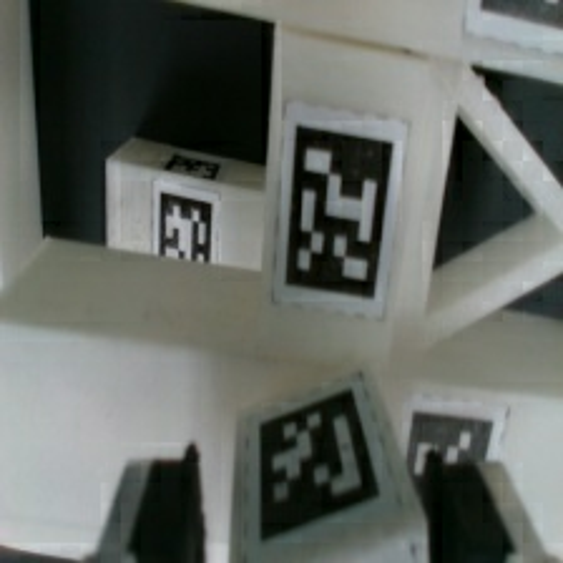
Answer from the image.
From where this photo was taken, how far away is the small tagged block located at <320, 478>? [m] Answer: 0.072 meters
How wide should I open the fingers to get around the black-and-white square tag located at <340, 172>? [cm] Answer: 2.4 centimeters
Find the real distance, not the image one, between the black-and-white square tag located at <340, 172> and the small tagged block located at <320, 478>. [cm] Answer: 3.6 centimeters
